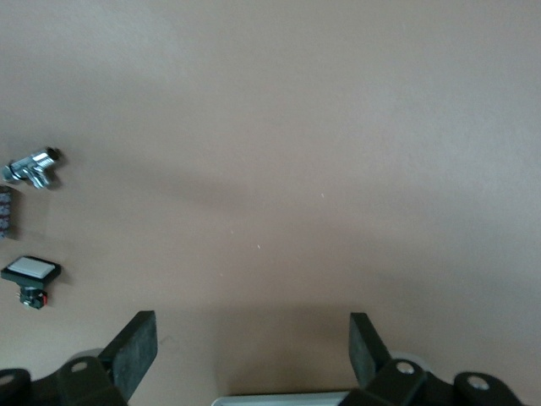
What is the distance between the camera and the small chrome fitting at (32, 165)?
Around 35.1 cm

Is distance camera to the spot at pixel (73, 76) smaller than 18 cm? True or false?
False

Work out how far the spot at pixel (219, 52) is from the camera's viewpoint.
Around 33.2 cm

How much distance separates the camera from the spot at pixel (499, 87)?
Around 33.3 cm

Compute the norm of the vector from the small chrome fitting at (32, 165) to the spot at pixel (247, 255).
Around 25.4 cm

